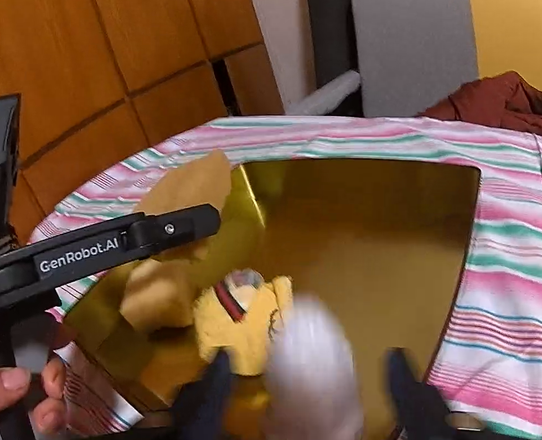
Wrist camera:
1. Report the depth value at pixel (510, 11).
0.632 m.
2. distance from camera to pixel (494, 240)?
0.231 m.
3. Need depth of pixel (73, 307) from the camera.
0.251 m.
